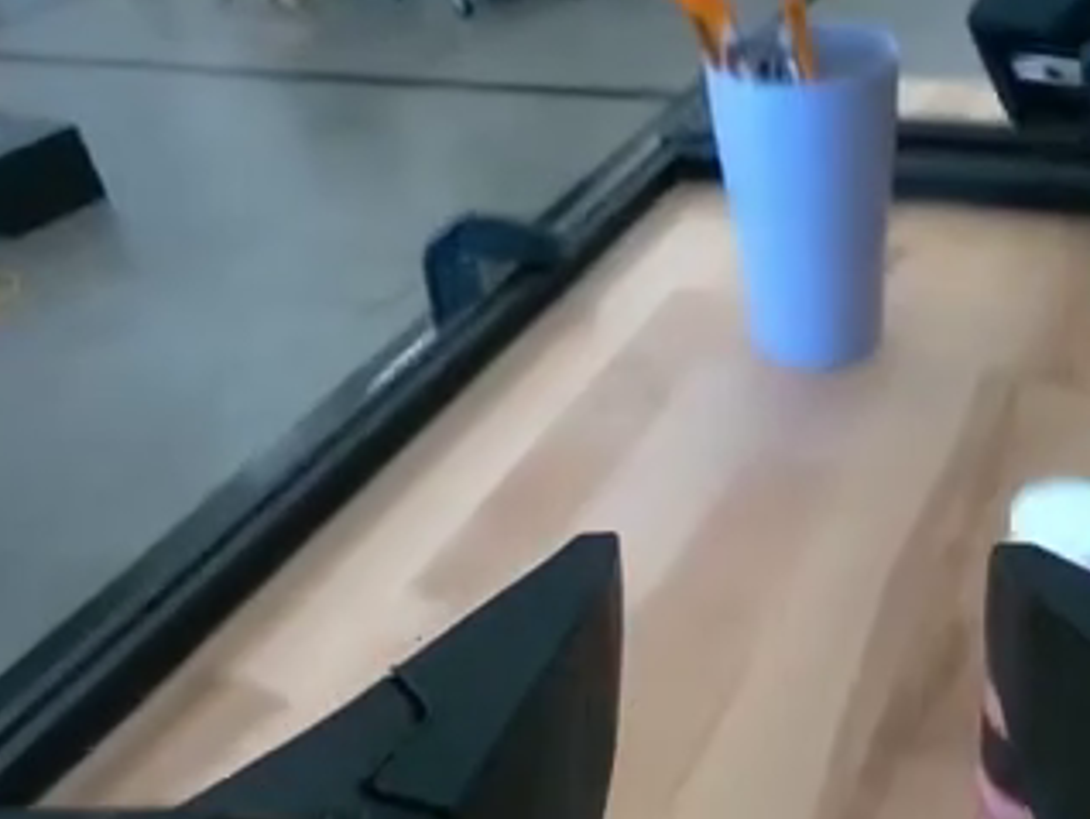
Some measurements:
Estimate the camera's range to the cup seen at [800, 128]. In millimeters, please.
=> 415 mm
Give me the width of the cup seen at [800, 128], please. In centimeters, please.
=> 6.5 cm
